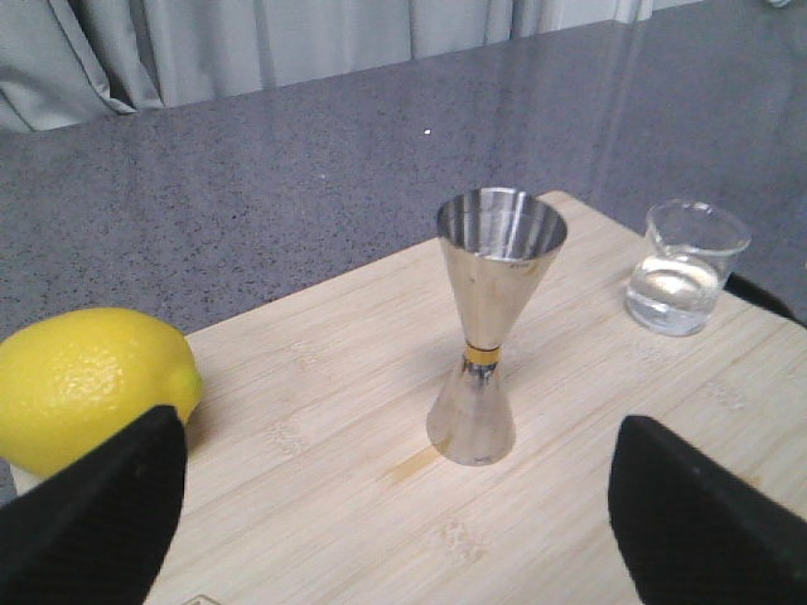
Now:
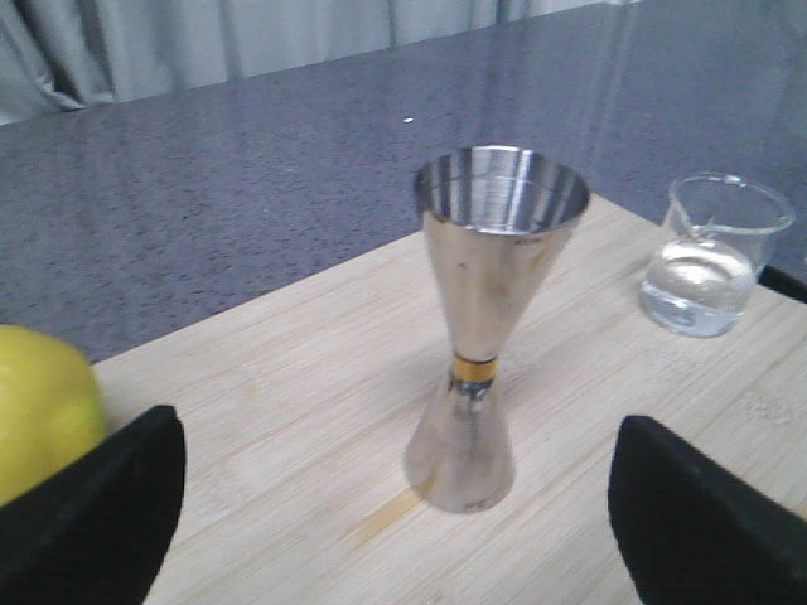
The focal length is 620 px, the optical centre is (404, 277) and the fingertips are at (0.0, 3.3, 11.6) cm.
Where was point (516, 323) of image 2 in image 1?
[515, 322]
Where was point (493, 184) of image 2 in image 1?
[497, 216]
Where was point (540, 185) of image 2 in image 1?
[532, 218]
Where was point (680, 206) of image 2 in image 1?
[655, 229]
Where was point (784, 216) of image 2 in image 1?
[742, 240]
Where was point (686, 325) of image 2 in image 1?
[663, 326]
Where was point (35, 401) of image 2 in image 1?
[157, 365]
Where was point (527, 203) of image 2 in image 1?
[523, 231]
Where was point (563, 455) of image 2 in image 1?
[554, 425]
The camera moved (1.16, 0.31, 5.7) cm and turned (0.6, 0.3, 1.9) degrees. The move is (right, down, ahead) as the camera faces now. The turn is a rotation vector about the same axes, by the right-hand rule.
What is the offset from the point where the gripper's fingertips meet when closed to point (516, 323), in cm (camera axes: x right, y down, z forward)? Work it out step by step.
In image 1: (515, 322)
Lens distortion: small
With the camera's turn undone = (515, 322) rotated by (-0.6, -0.3, -1.9) degrees = (513, 325)
Shift in x = 513 - 516 = -3 px, too small to triangulate
Estimated depth ~ 18.5 cm
Right of the camera = (x - centre x) * depth / focal length = (516 - 404) * 18.5 / 620 = 3.3 cm
Down from the camera = (y - centre y) * depth / focal length = (323 - 277) * 18.5 / 620 = 1.4 cm
From the fingertips = (right, down, depth) - fingertips = (3.3, 1.4, 18.5) - (0.0, 3.3, 11.6) = (3.3, -1.9, 6.9) cm
Between the fingers? no
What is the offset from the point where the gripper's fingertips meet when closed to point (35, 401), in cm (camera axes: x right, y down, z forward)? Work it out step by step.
In image 1: (157, 365)
Lens distortion: small
With the camera's turn undone = (157, 365) rotated by (-0.6, -0.3, -1.9) degrees = (156, 380)
Shift in x = 156 - 35 = 121 px
Pixels from centre = 156 - 404 = -248 px
Depth = (focal length * move right - pixels from centre * move ahead) / shift = (620 * 1.16 - (-248) * 5.7) / 121 = (719.2 - (-1413.6)) / 121 = 2132.8 / 121 = 17.6 cm
Right of the camera ~ -10.3 cm
Down from the camera ~ 3.5 cm
From the fingertips = (right, down, depth) - fingertips = (-10.3, 3.5, 17.6) - (0.0, 3.3, 11.6) = (-10.3, 0.2, 6.0) cm
Between the fingers? no
